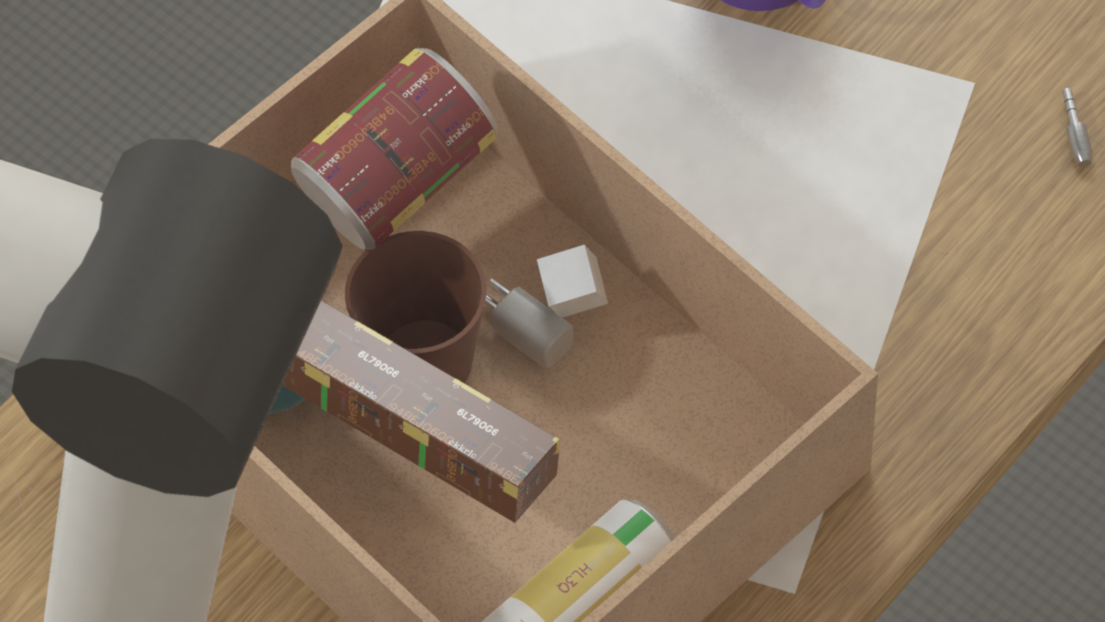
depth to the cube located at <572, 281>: 7.9 feet
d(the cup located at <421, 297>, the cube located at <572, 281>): 0.3 feet
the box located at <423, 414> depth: 7.6 feet
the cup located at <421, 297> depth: 8.0 feet
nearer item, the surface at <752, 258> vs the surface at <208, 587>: the surface at <208, 587>
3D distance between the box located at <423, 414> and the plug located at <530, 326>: 0.5 feet
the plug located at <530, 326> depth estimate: 8.0 feet
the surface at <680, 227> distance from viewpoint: 7.8 feet
